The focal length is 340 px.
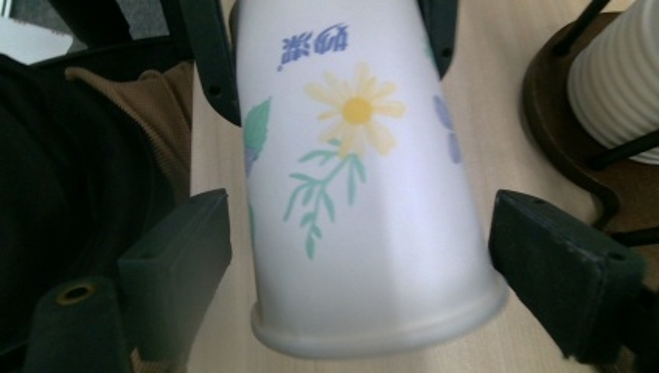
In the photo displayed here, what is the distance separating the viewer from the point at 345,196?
2.58 inches

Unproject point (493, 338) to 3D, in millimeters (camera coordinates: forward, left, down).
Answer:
(152, -75, 69)

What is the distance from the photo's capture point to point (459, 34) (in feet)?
0.647

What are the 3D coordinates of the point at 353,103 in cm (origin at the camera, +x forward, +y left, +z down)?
(6.8, -0.5, -1.7)

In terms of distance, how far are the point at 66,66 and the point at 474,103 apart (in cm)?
40.6

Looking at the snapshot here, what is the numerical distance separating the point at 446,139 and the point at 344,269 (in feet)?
0.120

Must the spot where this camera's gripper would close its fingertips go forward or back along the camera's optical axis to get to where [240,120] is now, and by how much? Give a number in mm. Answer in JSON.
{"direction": "back", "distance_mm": 23}

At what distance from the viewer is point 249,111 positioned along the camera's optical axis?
78mm

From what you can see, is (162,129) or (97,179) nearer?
(97,179)

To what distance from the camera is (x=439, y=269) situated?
2.58 inches

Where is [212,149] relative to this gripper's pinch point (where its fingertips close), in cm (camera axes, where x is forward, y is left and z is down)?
(6.7, 7.1, -2.6)

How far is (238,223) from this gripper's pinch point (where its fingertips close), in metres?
0.079

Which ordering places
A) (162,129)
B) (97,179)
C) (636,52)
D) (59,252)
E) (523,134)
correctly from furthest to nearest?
(162,129) > (97,179) > (59,252) > (523,134) > (636,52)

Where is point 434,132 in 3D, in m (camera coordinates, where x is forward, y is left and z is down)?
(0.072, -0.023, -0.011)

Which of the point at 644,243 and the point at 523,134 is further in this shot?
the point at 523,134

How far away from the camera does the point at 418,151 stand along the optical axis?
69 millimetres

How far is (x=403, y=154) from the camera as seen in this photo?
67mm

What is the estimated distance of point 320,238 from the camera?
66mm

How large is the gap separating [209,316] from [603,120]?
0.670 feet

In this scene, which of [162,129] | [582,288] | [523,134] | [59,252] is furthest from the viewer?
[162,129]

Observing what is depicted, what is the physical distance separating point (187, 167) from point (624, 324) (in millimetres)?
274

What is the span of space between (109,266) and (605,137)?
0.283m

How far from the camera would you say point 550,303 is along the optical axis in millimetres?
71

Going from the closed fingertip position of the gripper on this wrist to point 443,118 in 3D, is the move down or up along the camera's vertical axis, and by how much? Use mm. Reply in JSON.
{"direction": "up", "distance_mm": 22}

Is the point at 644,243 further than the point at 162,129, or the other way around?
the point at 162,129

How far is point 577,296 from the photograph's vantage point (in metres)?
0.063
